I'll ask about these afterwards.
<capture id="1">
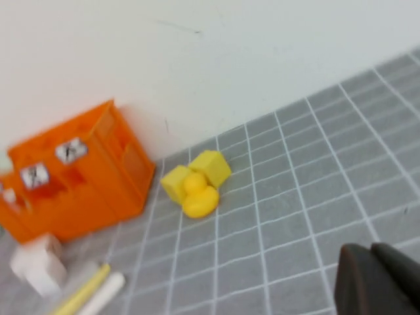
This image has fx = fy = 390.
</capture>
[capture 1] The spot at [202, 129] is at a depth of 0.656 meters.
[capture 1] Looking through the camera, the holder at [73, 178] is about 0.546 meters away.
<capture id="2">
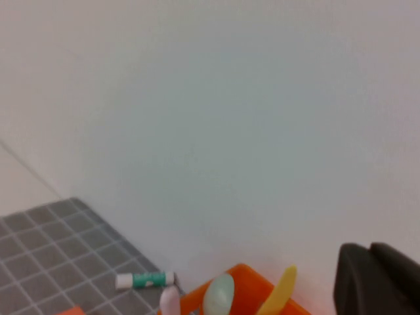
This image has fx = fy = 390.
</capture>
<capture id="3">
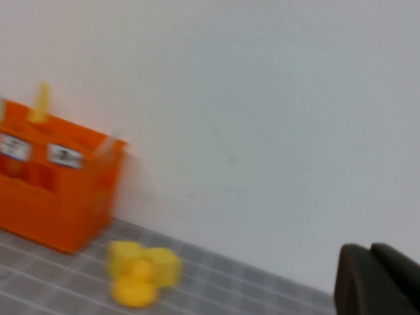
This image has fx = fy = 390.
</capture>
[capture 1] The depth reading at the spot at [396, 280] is 0.092 meters.
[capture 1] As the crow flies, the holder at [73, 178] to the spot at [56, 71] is 0.185 meters.
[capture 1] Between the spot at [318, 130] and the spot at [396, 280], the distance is 0.443 meters.
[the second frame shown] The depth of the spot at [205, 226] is 0.553 meters.
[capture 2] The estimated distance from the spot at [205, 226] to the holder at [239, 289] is 0.095 meters.
